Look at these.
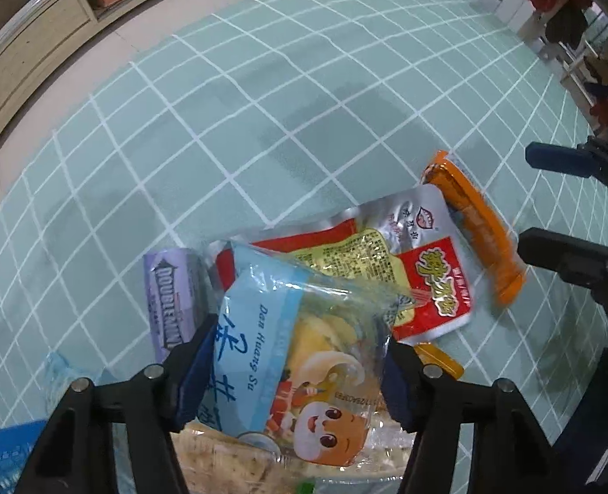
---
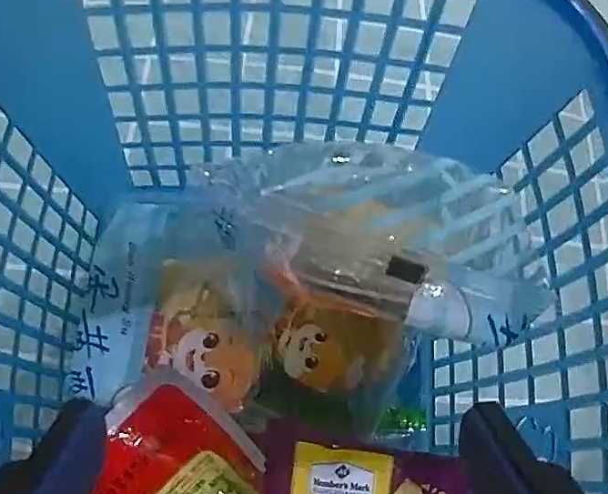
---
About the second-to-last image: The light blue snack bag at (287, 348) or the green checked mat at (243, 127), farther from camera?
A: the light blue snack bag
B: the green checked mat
B
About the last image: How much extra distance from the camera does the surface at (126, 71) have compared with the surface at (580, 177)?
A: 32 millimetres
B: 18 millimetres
A
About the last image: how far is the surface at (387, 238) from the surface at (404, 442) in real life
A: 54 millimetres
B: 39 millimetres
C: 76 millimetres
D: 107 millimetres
D
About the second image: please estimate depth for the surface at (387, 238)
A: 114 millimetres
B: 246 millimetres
A
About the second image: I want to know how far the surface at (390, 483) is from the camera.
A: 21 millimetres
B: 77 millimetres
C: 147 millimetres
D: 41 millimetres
C
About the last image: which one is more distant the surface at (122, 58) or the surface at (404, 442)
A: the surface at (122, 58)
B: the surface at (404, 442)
B
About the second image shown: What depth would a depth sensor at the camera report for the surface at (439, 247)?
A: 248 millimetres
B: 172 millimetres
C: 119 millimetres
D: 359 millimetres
C
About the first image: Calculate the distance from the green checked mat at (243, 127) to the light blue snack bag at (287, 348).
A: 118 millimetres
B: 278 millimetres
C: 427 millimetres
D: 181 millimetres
A
